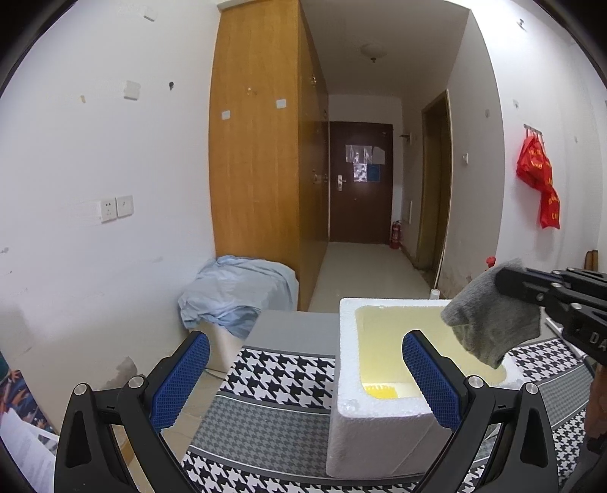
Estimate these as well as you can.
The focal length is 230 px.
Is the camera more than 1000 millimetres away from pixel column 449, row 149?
yes

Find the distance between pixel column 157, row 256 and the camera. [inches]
approx. 38.0 inches

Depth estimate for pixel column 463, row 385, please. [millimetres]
approx. 62 millimetres

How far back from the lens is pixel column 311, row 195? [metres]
approx. 1.837 metres

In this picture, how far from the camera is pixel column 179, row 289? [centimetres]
approx. 114.7 centimetres

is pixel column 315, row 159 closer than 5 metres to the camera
yes

